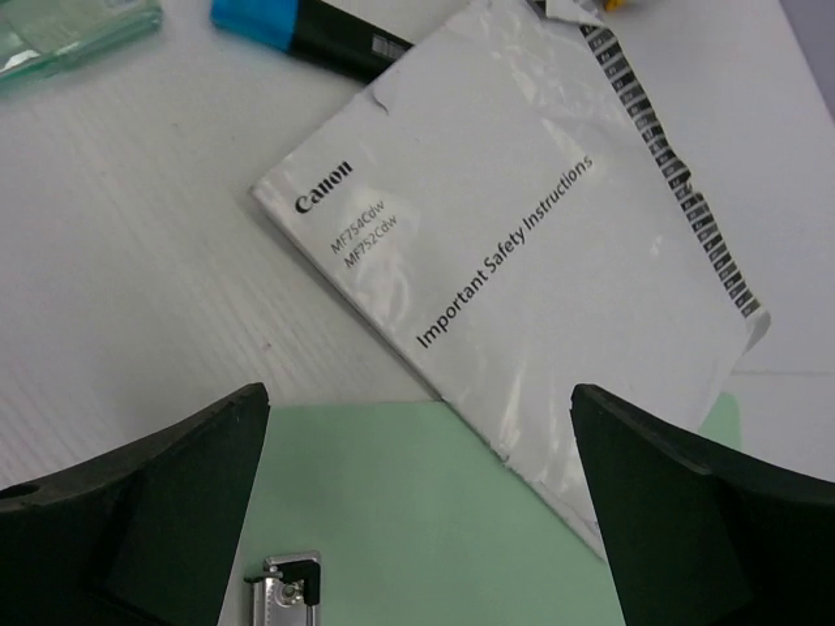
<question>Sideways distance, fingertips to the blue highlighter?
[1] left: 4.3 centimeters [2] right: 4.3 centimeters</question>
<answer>1</answer>
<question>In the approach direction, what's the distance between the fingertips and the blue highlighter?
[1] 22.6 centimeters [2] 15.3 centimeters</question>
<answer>2</answer>
